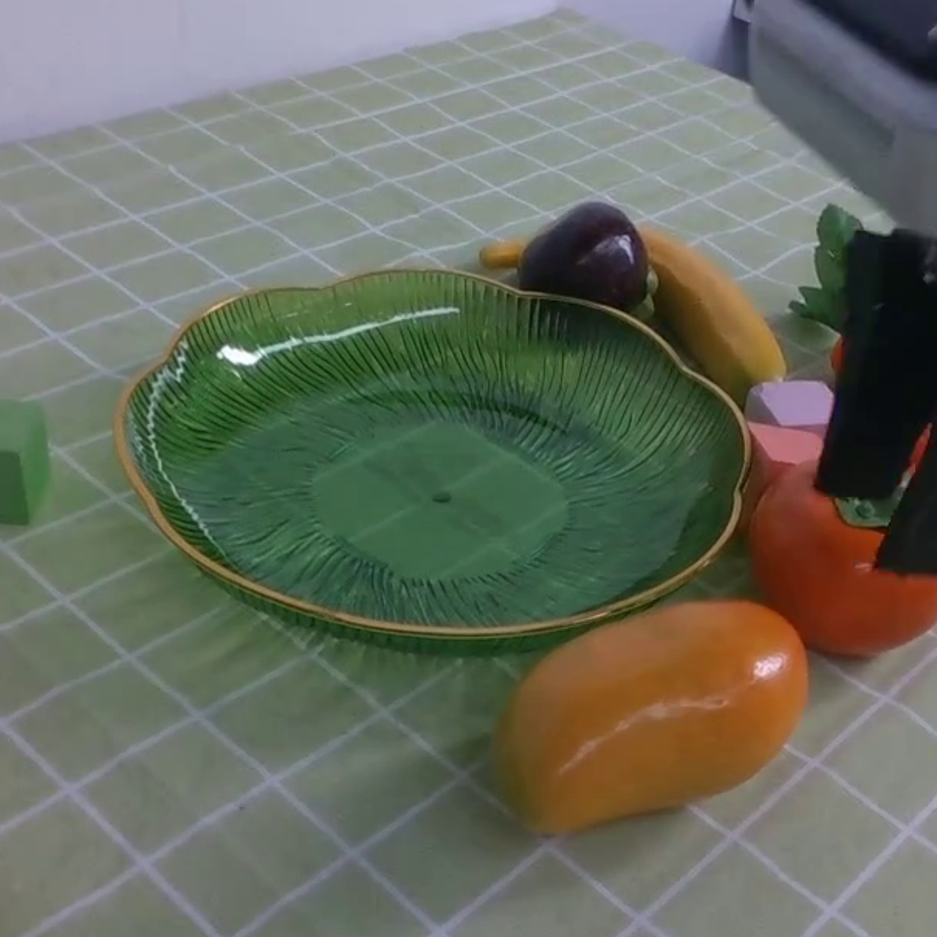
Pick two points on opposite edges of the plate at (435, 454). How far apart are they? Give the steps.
Real size ≈ 24.6 cm
Edges: (130, 386), (730, 534)
Size in the image = sqrt((730 - 130)^2 + (534 - 386)^2) = 618 px
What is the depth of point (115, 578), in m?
0.53
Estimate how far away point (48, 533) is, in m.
0.55
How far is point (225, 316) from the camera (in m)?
0.60
